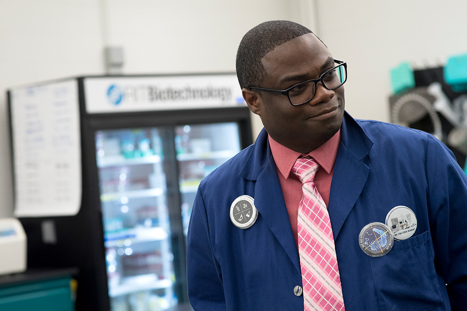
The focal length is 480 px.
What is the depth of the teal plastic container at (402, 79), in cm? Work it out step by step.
Endpoints: (399, 63), (404, 90)
Physical size: about 27.5 cm
Size in pixels = sqrt((404 - 399)^2 + (90 - 63)^2) = 27 px
Depth = focal length * physical size / size in pixels = 480 * 27.5 / 27 = 488.9 cm
